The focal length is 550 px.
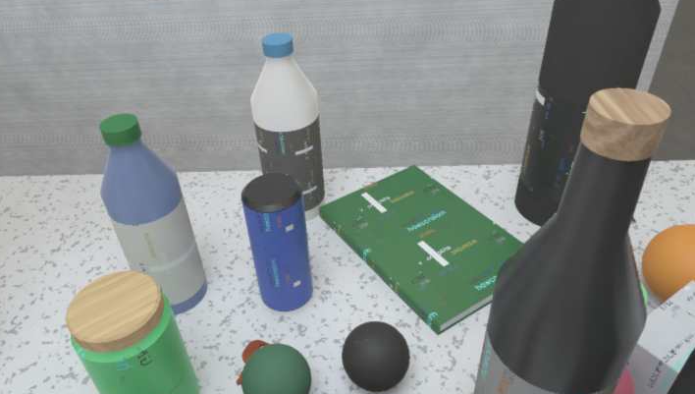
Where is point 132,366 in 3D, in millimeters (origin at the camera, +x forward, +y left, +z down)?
(372, 148, 117)

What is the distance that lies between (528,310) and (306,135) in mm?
342

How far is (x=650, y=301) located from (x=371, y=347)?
0.286 meters

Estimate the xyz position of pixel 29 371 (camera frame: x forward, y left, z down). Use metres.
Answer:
(0.487, 0.288, 0.159)

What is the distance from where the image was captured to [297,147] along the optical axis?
1.877 feet

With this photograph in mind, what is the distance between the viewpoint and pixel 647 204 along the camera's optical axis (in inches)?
25.16

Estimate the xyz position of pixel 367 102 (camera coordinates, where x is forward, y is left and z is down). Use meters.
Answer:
(0.981, -0.035, -0.168)

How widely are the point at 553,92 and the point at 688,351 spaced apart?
24.9 cm

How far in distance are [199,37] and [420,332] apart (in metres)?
0.640

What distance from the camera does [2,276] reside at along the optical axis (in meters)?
0.582

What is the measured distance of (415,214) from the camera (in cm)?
61.8

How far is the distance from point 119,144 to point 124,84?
1.956 feet

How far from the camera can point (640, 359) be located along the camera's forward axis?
16.56 inches

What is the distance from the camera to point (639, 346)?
417 mm

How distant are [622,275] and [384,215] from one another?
1.205 feet

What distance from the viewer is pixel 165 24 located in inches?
35.14

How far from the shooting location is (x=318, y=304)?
1.769 feet

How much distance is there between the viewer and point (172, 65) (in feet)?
3.078
